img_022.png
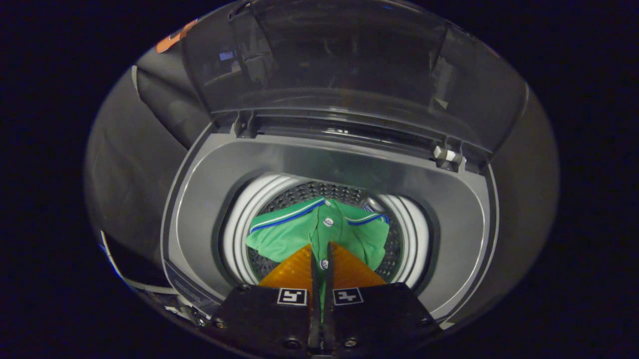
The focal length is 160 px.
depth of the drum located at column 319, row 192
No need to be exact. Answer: 203 mm
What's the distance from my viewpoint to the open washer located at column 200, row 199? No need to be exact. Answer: 154 mm
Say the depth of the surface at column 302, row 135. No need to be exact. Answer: 169 mm
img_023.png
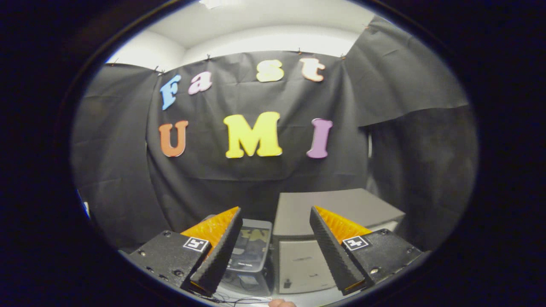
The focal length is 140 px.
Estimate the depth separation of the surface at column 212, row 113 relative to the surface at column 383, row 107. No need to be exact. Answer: 321 mm
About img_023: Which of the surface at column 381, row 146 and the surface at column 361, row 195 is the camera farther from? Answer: the surface at column 381, row 146
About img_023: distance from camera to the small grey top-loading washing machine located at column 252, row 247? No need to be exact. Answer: 447 mm
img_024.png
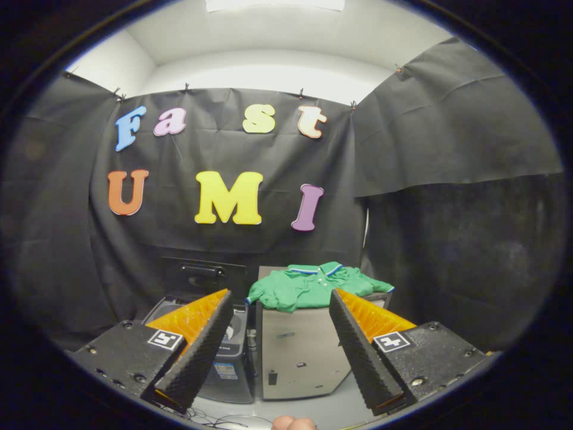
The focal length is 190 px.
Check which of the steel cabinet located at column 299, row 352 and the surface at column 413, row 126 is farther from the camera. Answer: the surface at column 413, row 126
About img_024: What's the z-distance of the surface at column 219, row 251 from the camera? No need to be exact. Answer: 999 mm
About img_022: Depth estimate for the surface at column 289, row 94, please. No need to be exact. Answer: 137 mm
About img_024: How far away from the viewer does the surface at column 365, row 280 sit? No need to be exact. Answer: 528 mm
